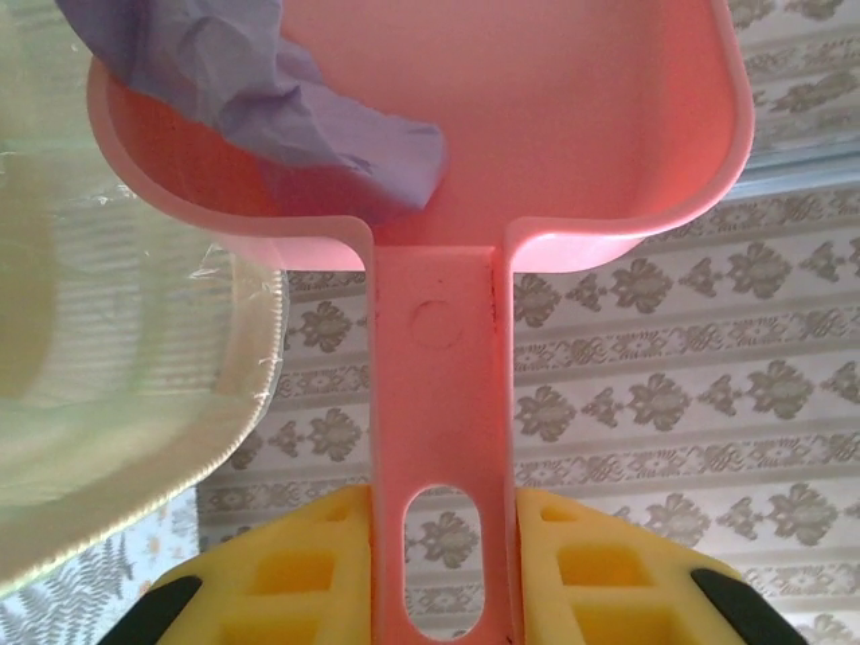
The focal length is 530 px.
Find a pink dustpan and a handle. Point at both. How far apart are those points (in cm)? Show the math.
Pink dustpan: pixel (595, 120), depth: about 13.9 cm
Handle: pixel (440, 301), depth: about 8.8 cm
Difference in the image plane: about 6.6 cm
Depth difference = 13.9 - 8.8 = 5.1 cm
Total distance = sqrt(difference in the image plane^2 + depth difference^2) = sqrt(6.6^2 + 5.1^2) = 8.3 cm
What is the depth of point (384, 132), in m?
0.132
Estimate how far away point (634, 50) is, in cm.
14.1
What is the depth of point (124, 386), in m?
0.208
